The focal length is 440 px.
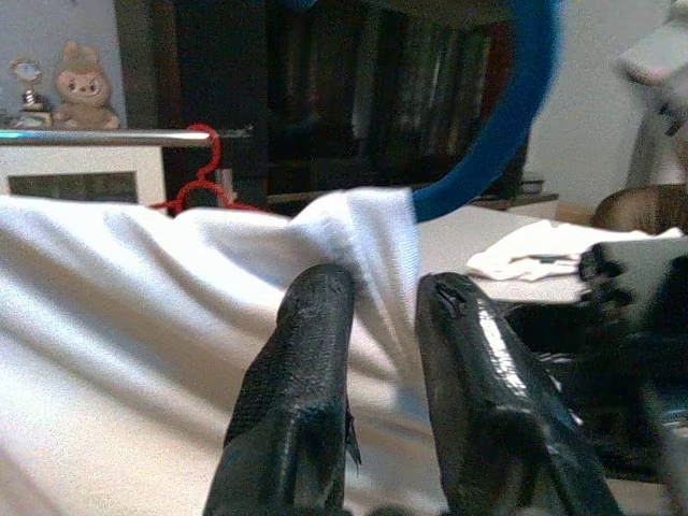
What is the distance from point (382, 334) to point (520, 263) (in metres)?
0.65

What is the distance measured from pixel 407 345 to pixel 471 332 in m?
0.03

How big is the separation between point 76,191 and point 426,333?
38.08 inches

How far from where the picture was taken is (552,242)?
2.650ft

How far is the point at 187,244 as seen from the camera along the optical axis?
0.361ft

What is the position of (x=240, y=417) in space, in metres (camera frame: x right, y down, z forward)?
(-0.015, 0.023, 0.062)

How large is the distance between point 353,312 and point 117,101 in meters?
1.17

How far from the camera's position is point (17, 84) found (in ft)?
3.09

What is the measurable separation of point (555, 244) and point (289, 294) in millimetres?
813

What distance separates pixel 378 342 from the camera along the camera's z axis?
10.3cm

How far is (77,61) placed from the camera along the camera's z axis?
986mm

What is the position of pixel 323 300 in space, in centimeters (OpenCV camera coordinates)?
(-0.5, 0.7, 7.8)

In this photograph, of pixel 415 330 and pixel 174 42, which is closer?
pixel 415 330

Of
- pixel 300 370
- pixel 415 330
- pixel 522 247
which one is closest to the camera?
pixel 300 370

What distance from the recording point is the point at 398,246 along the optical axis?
10.3cm

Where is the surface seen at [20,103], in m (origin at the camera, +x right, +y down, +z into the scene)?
(-0.719, -0.342, 0.949)

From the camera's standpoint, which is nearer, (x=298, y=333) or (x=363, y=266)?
(x=298, y=333)

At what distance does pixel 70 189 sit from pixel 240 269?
91.7 cm

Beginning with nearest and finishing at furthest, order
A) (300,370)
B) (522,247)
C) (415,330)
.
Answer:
(300,370)
(415,330)
(522,247)

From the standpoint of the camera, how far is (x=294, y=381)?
0.198 ft

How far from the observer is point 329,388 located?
0.198 feet

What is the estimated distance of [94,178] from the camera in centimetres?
86.6

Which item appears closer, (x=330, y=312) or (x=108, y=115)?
(x=330, y=312)
